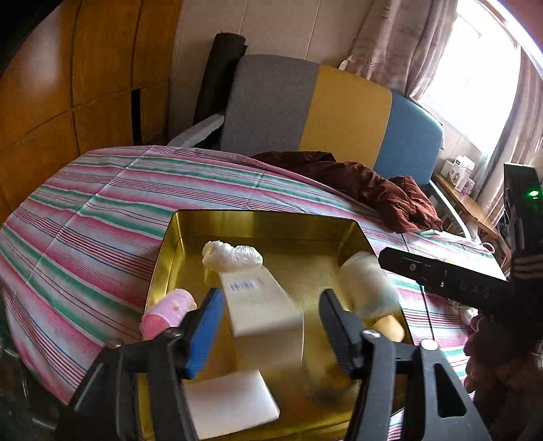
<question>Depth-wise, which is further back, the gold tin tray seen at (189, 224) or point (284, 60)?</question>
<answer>point (284, 60)</answer>
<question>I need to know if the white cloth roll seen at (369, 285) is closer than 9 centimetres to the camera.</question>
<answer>no</answer>
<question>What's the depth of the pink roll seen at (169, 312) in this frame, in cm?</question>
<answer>15.2 centimetres</answer>
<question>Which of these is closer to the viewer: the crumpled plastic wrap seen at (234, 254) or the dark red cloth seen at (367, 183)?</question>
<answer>the crumpled plastic wrap</answer>
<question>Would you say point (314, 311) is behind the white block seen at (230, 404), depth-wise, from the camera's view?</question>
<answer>yes</answer>
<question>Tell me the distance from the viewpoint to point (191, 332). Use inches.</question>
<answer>2.9 inches</answer>
